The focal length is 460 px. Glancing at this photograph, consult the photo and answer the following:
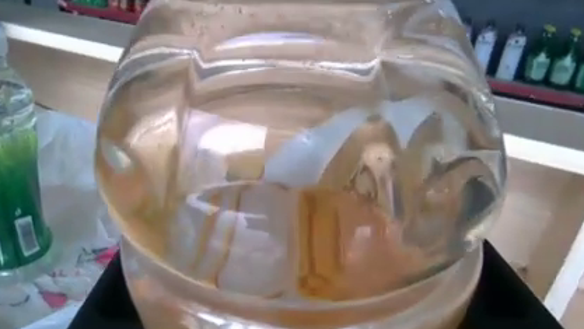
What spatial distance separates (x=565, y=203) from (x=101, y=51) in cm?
52.8

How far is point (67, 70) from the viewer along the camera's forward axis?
717 mm

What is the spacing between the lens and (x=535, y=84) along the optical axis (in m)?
1.681

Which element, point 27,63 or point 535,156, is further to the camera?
point 27,63

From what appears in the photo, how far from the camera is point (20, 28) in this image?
581 millimetres

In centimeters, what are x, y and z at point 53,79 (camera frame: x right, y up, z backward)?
(-38.9, 13.9, -73.2)

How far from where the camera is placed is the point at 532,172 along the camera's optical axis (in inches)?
19.25

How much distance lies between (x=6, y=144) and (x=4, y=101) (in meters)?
0.035

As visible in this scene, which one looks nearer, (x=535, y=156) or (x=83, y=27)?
(x=535, y=156)

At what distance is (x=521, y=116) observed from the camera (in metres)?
0.437

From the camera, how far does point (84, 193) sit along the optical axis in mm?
485

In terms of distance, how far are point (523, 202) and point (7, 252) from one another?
51.1 centimetres

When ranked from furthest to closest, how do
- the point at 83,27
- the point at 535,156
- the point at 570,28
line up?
the point at 570,28
the point at 83,27
the point at 535,156

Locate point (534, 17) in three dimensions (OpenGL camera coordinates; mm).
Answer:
(850, 516, -1719)

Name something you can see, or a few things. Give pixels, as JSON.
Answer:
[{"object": "orange bottle", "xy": [299, 227]}]

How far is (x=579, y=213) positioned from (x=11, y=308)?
493mm

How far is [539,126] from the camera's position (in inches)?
16.44

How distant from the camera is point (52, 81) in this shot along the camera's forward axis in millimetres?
734
